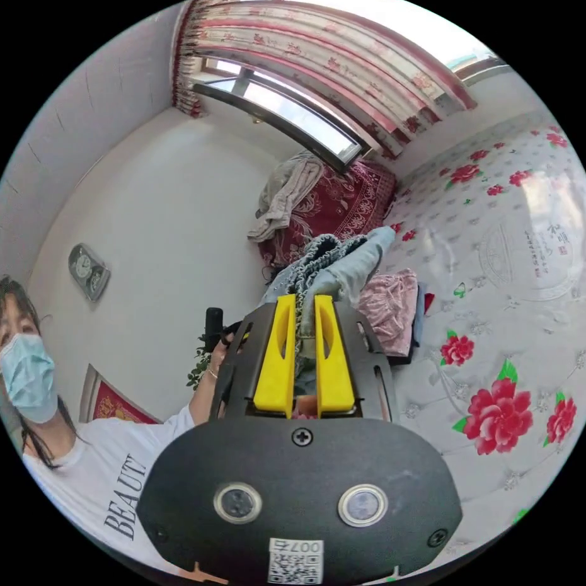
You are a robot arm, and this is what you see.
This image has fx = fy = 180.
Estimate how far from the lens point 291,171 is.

1.19 meters.

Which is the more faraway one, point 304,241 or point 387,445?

Point 304,241.

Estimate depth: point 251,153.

1.46 meters.

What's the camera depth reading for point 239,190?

1.43 meters.

